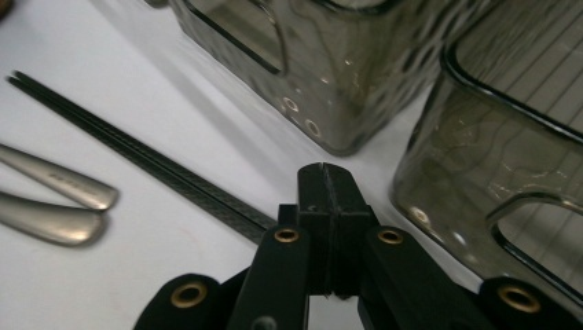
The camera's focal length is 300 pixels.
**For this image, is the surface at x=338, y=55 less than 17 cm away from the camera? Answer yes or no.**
Yes.

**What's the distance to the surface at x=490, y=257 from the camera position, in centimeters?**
10.1

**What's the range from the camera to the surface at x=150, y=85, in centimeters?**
17.8

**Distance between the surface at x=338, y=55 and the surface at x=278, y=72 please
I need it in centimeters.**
4.2

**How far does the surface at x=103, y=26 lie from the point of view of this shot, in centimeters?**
21.3

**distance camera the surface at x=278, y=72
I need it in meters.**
0.130

